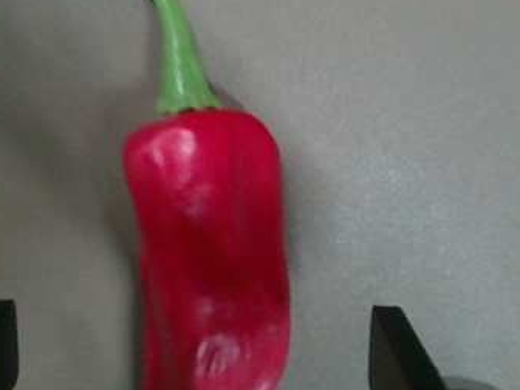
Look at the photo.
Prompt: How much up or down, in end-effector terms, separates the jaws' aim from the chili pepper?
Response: 5.1cm up.

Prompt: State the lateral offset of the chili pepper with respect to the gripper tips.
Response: 0.3cm to the right.

